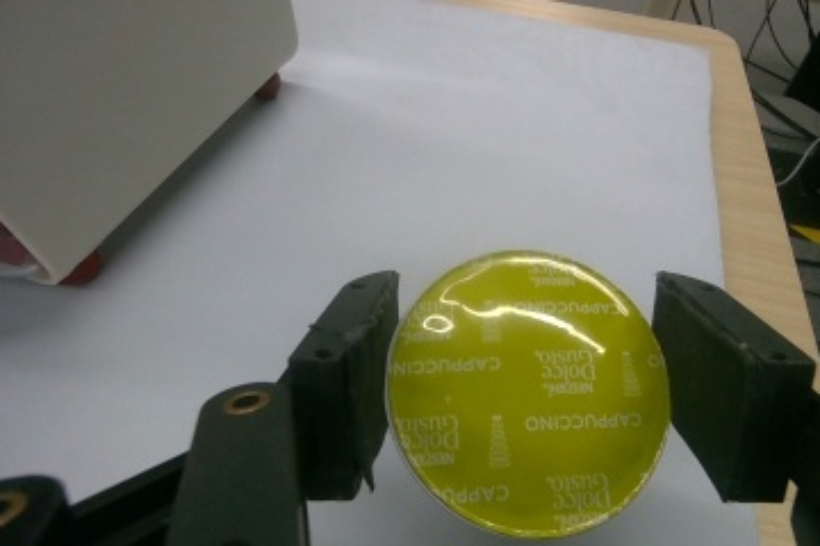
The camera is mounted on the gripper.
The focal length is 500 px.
**Grasp planning: width of the yellow-lidded coffee capsule?**
4.4 centimetres

